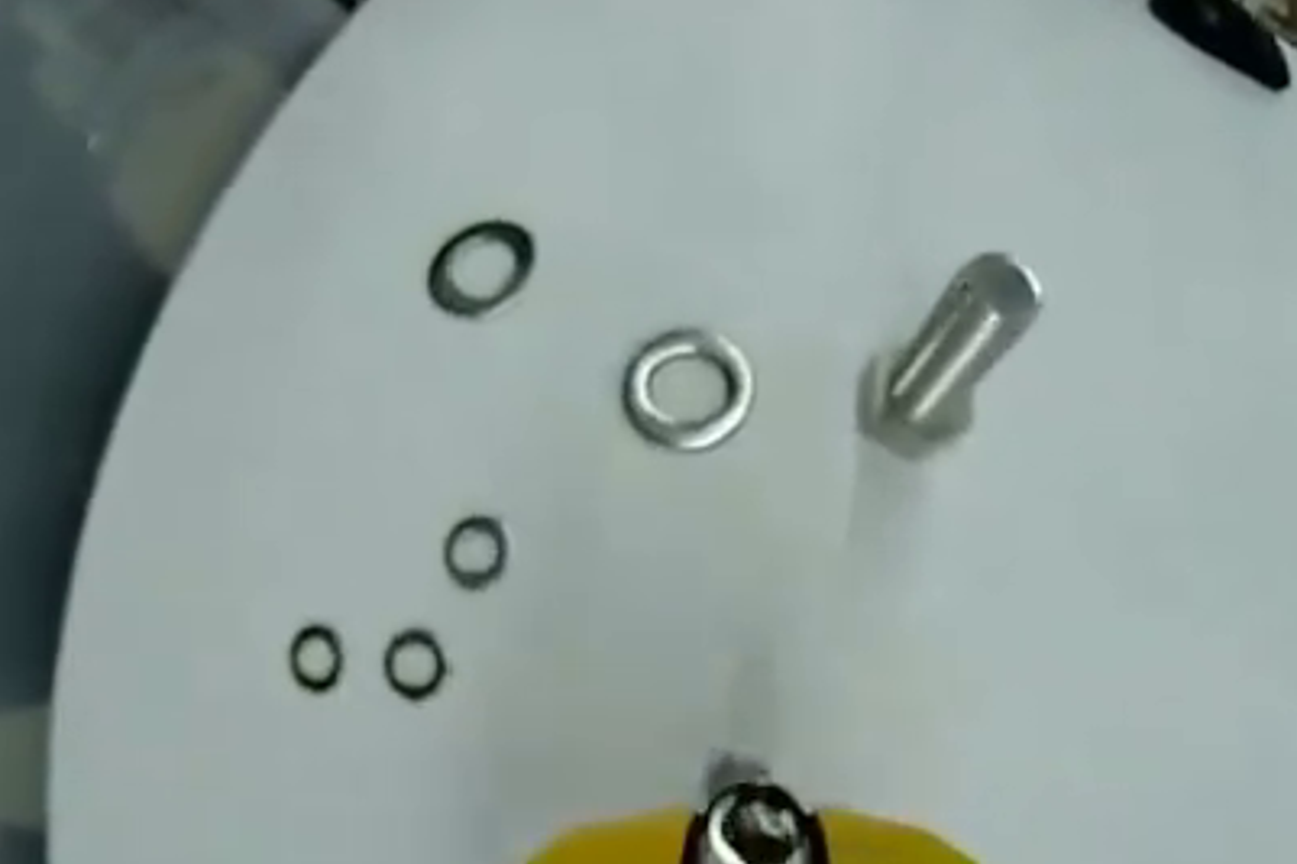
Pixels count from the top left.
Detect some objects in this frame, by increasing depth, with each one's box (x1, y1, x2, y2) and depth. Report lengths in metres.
1. silver metal bolt: [860, 252, 1041, 460], 0.165 m
2. metal washer ring: [624, 327, 754, 453], 0.179 m
3. metal washer ring: [427, 220, 534, 320], 0.187 m

